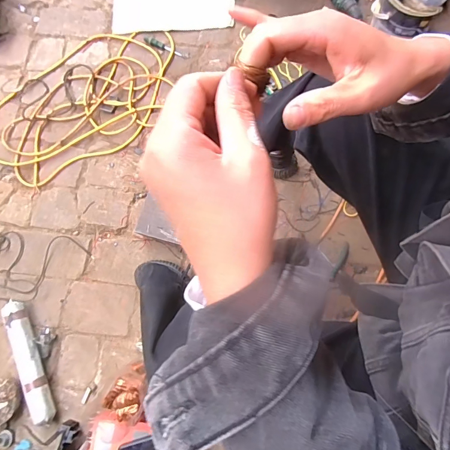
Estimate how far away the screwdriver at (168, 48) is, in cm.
102.2
